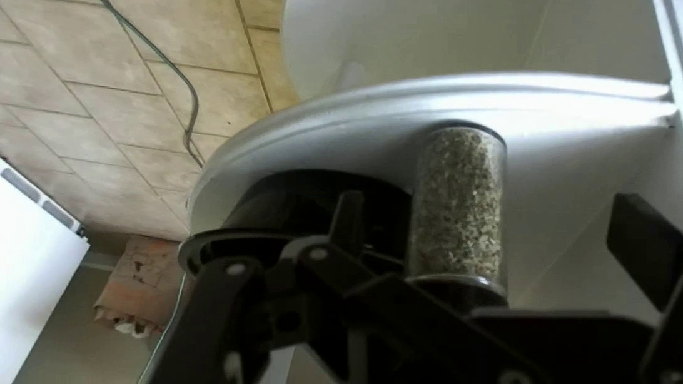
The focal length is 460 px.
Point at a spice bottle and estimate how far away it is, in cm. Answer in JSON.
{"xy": [458, 203], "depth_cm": 18.7}
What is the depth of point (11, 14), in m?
1.13
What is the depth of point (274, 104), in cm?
126.9
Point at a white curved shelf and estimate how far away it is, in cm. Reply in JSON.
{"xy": [578, 99], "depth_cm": 19.9}
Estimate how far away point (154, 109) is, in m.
1.38
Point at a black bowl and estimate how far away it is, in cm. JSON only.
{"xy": [290, 203], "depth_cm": 23.8}
